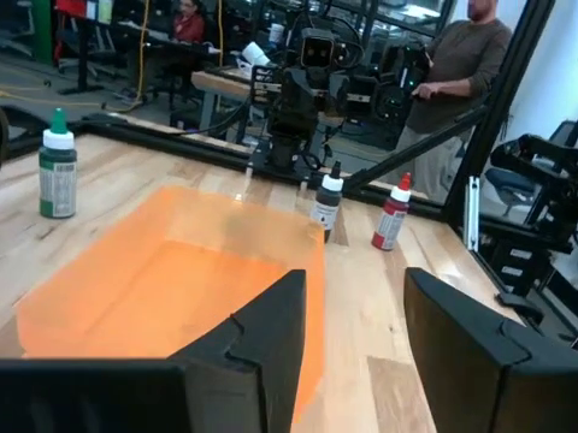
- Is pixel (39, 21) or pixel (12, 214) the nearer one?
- Pixel (12, 214)
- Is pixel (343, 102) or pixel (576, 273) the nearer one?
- Pixel (343, 102)
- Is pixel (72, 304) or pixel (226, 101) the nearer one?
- Pixel (72, 304)
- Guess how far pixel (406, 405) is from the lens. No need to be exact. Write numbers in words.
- Thirty-three centimetres
